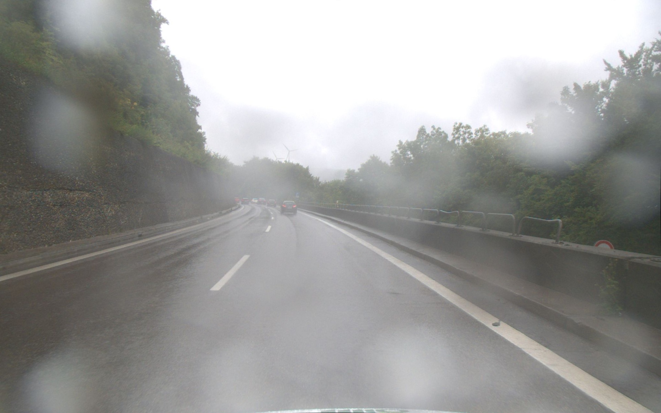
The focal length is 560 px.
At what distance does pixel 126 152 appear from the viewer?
25.4m

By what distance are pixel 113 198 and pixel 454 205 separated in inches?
1157

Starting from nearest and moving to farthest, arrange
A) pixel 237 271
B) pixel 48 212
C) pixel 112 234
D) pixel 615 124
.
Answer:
pixel 237 271, pixel 48 212, pixel 112 234, pixel 615 124

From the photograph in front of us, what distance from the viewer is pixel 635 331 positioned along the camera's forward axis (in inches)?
252

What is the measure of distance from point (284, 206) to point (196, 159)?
14858 mm

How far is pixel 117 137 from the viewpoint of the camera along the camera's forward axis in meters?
24.5

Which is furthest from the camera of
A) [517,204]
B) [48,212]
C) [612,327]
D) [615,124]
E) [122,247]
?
[517,204]

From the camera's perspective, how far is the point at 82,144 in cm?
1975

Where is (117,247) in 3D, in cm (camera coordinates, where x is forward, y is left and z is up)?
(1724, 677, -131)

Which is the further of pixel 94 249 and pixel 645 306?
pixel 94 249

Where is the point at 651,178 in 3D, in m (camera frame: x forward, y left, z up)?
(25.72, -14.62, 1.07)

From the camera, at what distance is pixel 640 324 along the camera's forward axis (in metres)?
6.66

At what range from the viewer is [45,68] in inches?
711

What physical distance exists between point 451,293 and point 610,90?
91.5 feet

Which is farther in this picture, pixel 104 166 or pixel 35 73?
pixel 104 166

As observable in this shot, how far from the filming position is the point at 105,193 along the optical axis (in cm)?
2069

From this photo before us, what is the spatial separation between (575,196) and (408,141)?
114ft

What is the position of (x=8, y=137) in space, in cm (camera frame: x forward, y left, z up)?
(1459, 860, 165)

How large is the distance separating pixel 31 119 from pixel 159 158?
15782 millimetres

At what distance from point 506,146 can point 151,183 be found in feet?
92.2

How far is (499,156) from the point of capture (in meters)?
44.6

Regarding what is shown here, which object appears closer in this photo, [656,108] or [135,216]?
[135,216]

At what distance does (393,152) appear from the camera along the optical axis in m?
64.5
